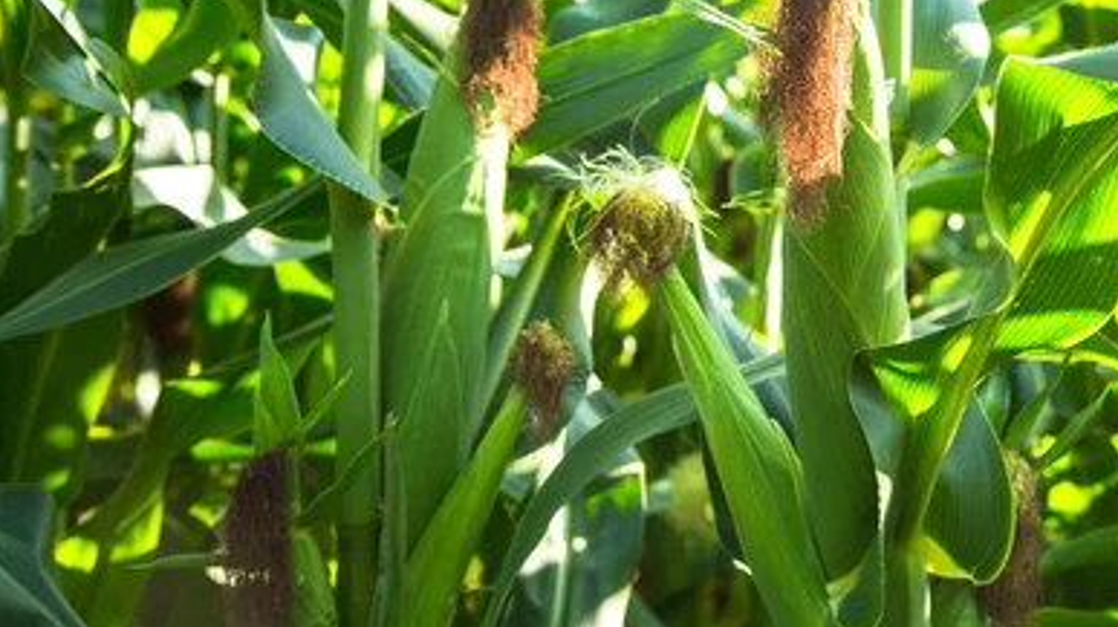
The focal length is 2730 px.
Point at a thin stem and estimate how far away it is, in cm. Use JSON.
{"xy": [356, 281], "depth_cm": 123.0}
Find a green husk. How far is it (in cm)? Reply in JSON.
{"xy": [457, 235], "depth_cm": 123.8}
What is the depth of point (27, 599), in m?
1.21
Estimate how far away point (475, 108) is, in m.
1.25
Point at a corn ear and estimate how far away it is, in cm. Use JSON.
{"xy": [842, 327], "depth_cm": 112.8}
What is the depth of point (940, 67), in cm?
120.2
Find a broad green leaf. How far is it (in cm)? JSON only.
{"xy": [1053, 273], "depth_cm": 111.7}
